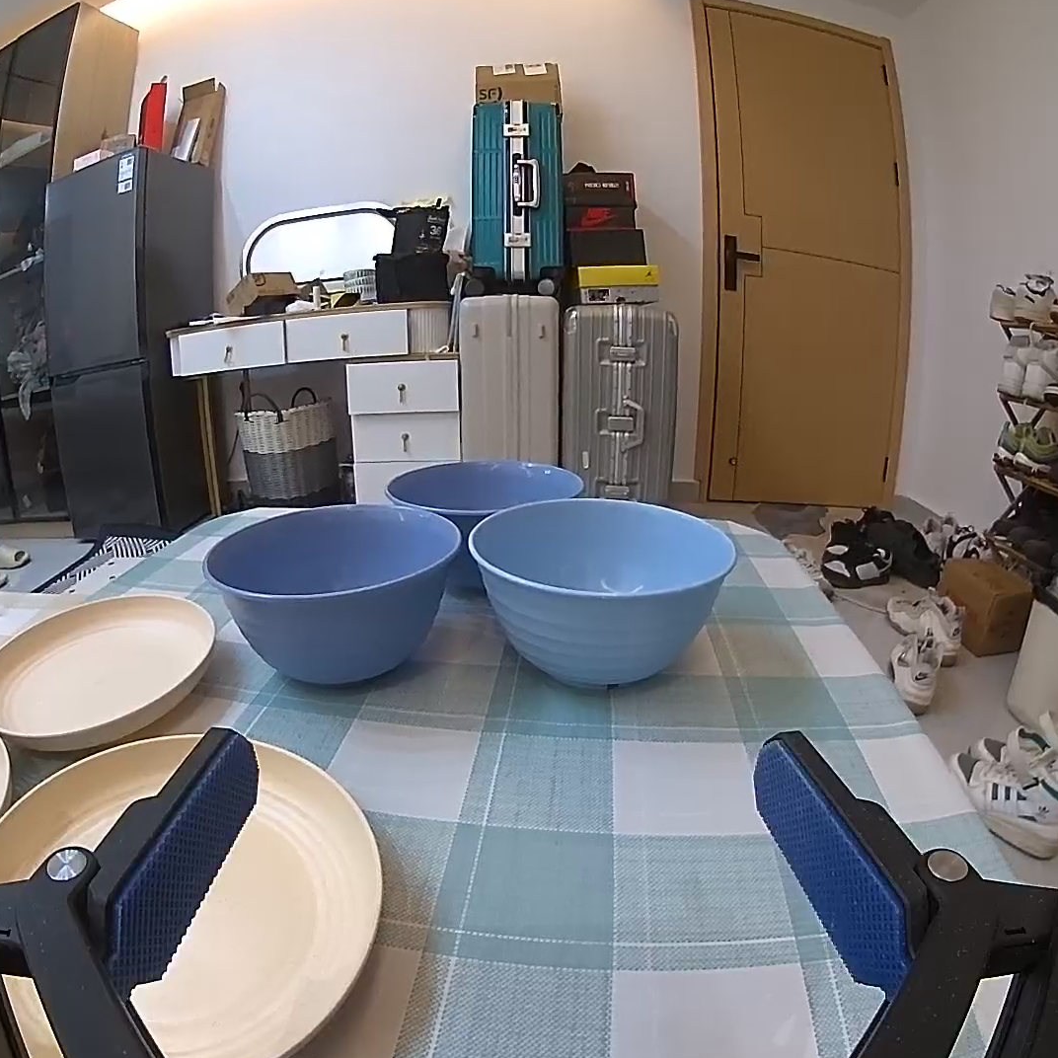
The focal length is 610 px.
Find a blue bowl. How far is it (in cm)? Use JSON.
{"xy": [348, 626], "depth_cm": 34.1}
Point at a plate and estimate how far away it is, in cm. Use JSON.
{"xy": [277, 943], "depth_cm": 19.7}
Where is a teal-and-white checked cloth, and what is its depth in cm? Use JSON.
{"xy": [601, 973], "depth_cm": 19.5}
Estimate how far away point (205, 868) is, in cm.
8.0
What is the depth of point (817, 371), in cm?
222.4
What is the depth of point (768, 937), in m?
0.202
